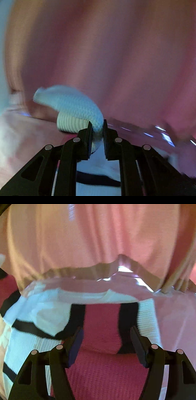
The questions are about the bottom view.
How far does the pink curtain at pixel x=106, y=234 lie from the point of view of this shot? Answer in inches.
about 9.9 inches
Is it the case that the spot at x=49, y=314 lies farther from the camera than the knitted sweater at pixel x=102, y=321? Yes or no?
yes
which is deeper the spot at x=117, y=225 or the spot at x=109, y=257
the spot at x=109, y=257
